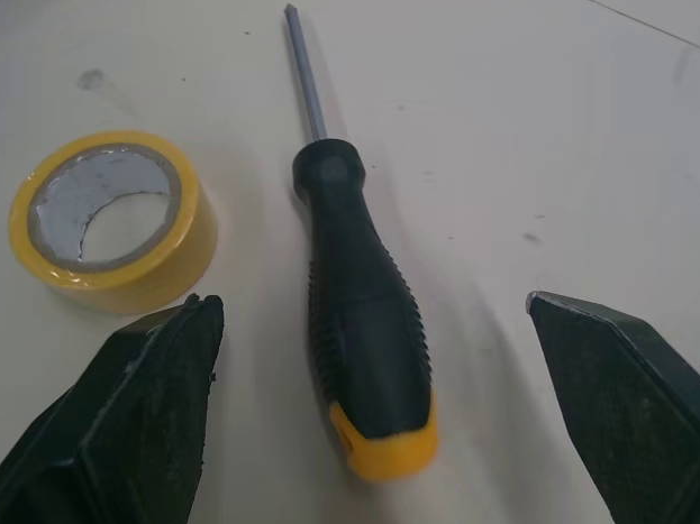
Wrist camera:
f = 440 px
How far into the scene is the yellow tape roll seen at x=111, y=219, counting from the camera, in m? It's roughly 0.124 meters from the lens.
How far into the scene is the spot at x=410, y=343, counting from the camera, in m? It's roughly 0.098 meters from the lens.
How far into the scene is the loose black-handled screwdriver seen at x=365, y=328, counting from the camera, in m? It's roughly 0.097 meters from the lens.
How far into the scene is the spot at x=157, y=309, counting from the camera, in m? It's roughly 0.121 meters from the lens.
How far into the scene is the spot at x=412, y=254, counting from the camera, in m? It's roughly 0.130 meters from the lens.
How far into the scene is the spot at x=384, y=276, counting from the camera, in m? It's roughly 0.106 meters from the lens.
